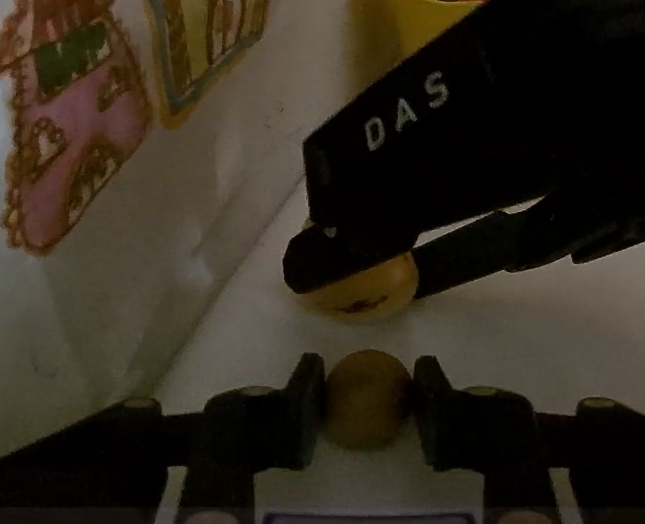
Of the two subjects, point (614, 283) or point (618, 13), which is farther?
point (614, 283)

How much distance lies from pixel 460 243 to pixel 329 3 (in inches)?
6.07

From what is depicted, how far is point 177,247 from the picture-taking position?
156 millimetres

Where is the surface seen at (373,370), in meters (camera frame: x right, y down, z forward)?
(0.014, 0.030, 0.145)

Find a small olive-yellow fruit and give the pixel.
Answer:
(368,400)

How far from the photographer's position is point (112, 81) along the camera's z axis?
0.340 feet

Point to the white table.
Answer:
[545, 353]

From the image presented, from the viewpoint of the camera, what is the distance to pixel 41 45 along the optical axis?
0.08 metres

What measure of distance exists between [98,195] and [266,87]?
0.364 feet

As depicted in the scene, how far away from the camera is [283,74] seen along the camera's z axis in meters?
0.22

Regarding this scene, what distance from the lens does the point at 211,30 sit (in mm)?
142

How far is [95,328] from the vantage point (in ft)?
0.38

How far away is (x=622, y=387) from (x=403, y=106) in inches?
5.61

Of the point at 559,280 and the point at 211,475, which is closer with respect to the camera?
the point at 211,475

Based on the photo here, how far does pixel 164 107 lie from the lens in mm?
128

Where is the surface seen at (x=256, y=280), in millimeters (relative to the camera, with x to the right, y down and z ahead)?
(-26, 7, 212)

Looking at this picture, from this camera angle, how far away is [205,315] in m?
0.20

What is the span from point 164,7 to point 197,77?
0.03m

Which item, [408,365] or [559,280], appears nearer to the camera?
[408,365]
